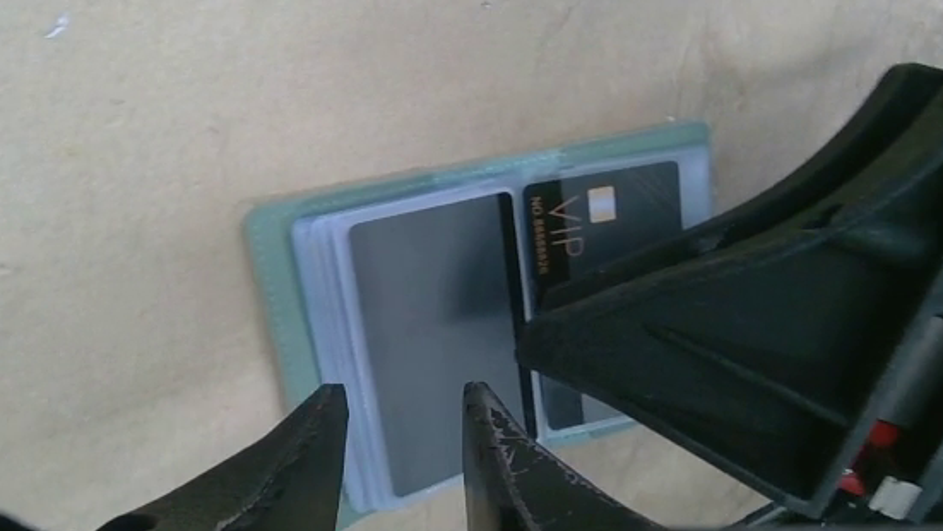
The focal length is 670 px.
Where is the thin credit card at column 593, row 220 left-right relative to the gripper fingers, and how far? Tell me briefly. Should be 0.06 m to the right.
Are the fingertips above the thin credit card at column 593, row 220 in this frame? No.
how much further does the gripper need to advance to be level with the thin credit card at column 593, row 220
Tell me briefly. Estimated 0.08 m.
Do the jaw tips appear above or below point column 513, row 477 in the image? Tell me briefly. The jaw tips appear above point column 513, row 477 in the image.
